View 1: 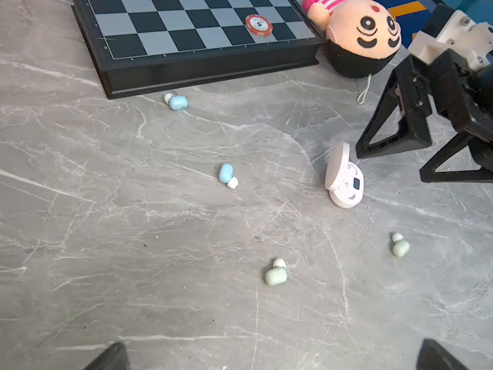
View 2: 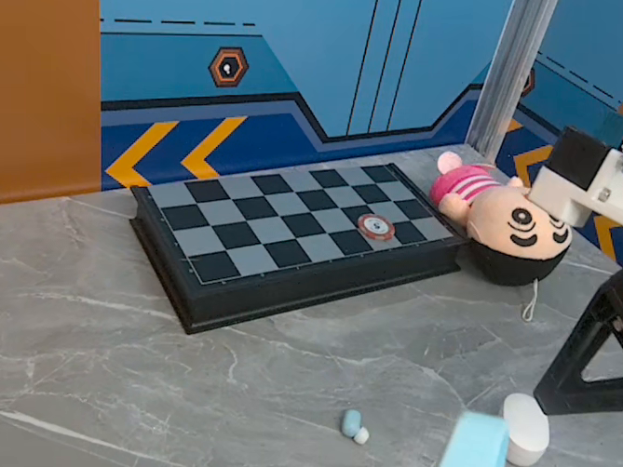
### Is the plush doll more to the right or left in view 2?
right

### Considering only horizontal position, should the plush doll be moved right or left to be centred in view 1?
left

